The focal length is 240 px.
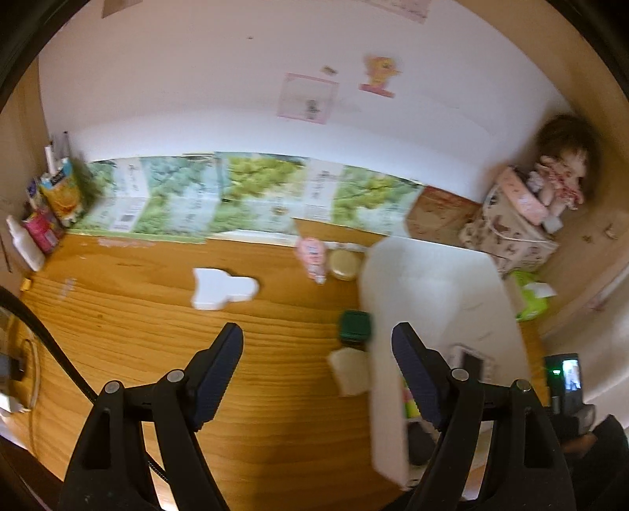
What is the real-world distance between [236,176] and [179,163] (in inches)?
4.20

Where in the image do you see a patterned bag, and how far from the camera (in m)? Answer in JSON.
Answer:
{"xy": [507, 232], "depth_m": 0.344}

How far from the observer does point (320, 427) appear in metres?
0.232

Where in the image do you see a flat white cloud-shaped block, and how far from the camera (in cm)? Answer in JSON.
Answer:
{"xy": [221, 291], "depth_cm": 29.0}

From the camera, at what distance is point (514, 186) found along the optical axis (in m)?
0.316

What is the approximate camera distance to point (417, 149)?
1.127 feet

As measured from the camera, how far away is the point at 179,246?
33.9 centimetres

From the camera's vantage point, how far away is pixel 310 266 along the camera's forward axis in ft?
1.145

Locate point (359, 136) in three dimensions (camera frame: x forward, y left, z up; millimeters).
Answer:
(330, -67, 193)

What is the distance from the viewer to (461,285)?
39.8cm

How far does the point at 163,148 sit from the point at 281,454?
1.545ft

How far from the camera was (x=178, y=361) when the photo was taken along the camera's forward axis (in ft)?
0.793

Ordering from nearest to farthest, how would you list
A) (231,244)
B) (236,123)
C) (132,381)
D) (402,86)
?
(132,381) < (402,86) < (236,123) < (231,244)

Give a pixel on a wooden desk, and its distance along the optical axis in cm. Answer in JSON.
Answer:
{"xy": [129, 326], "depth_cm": 24.7}

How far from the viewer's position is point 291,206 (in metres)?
0.437

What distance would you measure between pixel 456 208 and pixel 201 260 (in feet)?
1.637

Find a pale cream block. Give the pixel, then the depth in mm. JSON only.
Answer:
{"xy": [349, 370], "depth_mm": 258}

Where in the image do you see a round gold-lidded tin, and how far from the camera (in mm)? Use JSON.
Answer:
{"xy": [343, 263], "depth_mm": 362}

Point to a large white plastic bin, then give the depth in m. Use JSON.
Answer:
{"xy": [432, 282], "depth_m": 0.391}

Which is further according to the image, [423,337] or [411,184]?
[411,184]

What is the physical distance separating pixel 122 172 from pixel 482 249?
733 mm

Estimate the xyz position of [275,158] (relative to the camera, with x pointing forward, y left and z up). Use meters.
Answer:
(0.358, 0.063, 0.166)

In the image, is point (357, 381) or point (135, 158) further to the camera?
point (135, 158)
